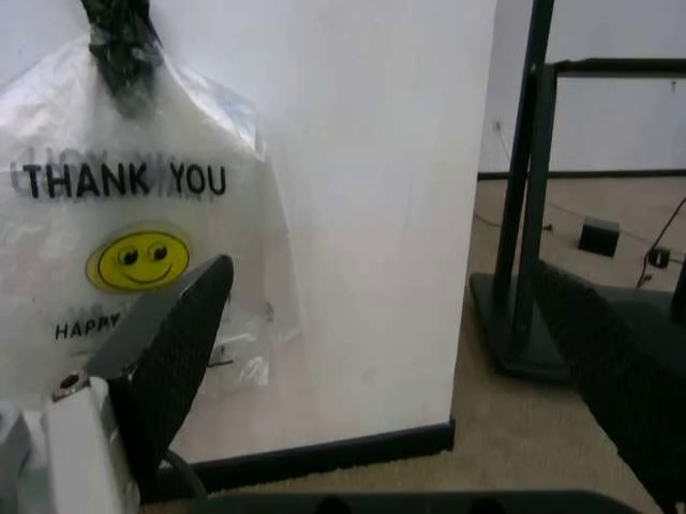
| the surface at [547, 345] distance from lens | 90 cm |
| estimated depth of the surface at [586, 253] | 167 cm |
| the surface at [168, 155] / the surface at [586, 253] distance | 188 cm |
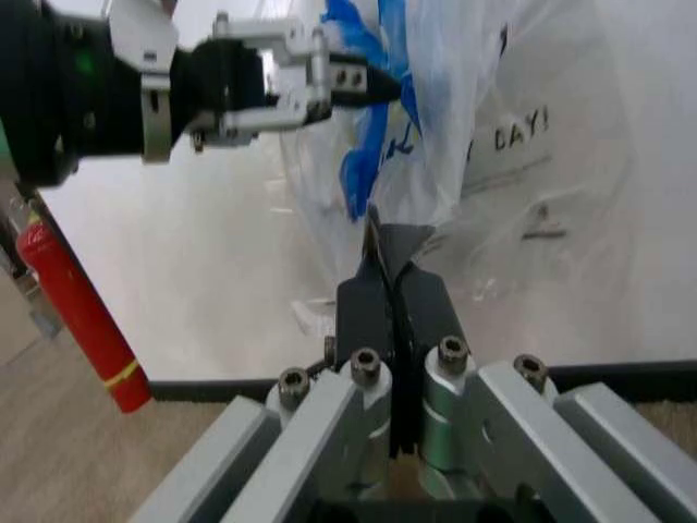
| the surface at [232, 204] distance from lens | 59 cm |
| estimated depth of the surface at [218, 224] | 62 cm |
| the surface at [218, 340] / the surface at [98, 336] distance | 39 cm |
